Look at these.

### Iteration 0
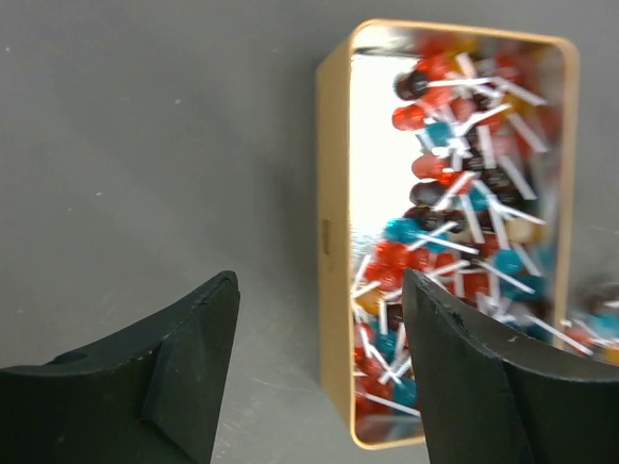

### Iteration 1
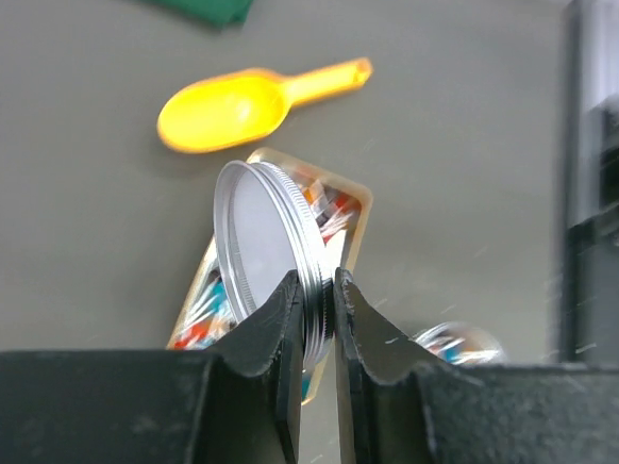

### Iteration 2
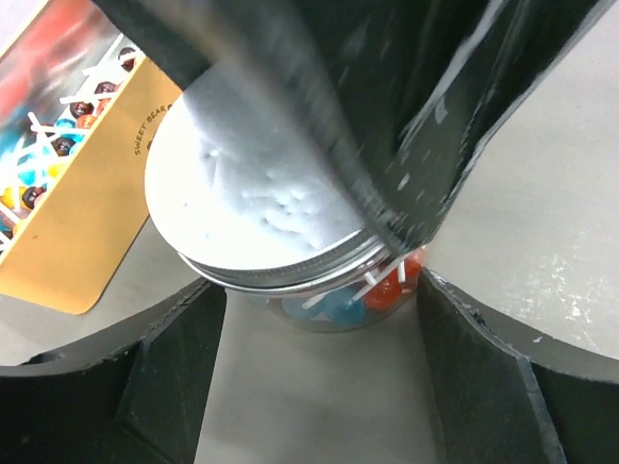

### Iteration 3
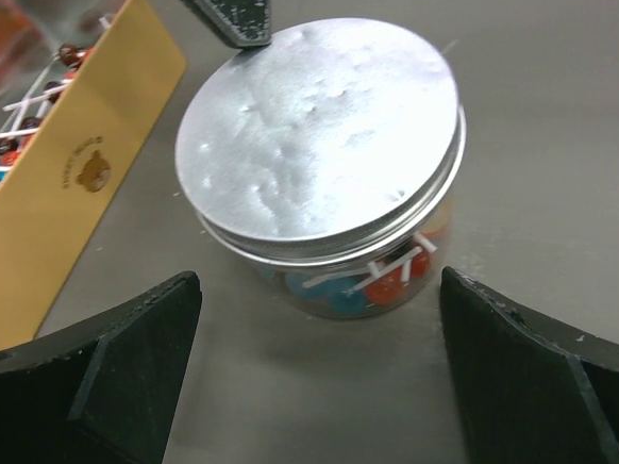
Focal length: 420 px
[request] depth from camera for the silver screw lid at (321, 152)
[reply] roughly 10.7 cm
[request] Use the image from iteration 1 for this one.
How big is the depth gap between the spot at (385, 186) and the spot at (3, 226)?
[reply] roughly 8.9 cm
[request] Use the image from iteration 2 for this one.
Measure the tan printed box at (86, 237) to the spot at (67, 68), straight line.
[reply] roughly 15.0 cm
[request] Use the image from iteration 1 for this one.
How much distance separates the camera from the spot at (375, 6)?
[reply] roughly 50.2 cm
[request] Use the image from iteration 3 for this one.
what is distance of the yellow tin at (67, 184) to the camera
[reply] roughly 19.3 cm
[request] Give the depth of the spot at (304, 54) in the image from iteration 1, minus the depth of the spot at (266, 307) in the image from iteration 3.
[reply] 29.2 cm
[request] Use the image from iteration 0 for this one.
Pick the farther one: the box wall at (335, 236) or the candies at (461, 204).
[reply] the candies
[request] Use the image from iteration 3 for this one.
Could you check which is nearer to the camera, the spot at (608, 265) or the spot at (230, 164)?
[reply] the spot at (230, 164)
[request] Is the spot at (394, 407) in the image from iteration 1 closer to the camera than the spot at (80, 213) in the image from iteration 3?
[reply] yes
